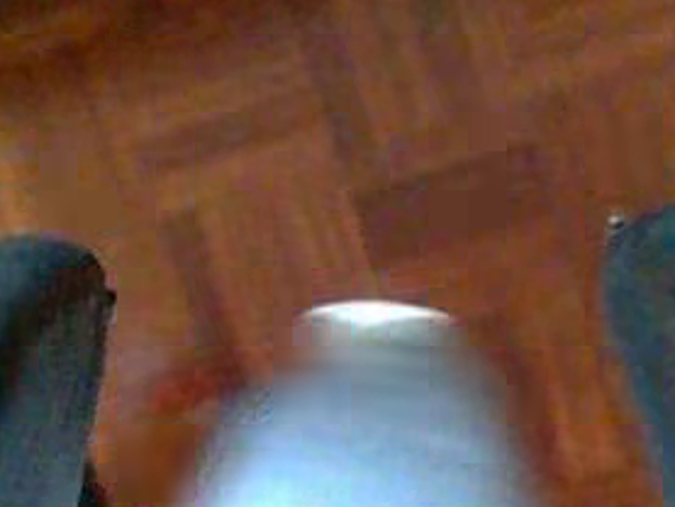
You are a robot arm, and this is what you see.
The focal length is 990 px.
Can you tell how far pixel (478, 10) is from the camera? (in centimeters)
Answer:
About 65.9 centimeters.
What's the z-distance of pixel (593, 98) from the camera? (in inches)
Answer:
About 25.9 inches.
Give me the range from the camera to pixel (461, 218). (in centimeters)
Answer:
About 66.8 centimeters.
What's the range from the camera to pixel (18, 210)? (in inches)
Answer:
About 27.1 inches.
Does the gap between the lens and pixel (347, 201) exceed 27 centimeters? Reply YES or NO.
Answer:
YES.
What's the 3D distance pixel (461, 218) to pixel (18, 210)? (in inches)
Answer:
About 12.1 inches.
